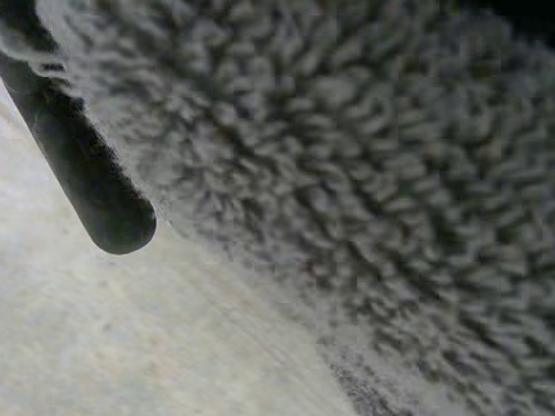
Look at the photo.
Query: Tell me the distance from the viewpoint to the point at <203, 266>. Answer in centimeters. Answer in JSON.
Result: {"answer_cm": 74.1}
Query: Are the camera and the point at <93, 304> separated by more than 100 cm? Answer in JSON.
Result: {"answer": false}
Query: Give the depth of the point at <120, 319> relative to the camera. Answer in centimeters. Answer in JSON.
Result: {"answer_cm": 68.8}
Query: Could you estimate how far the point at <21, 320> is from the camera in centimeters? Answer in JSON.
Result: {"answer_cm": 65.8}
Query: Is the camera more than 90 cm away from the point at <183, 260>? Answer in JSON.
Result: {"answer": false}
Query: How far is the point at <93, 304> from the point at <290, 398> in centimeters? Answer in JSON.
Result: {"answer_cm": 31.0}
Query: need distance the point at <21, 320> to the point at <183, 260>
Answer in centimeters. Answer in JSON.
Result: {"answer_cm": 23.5}
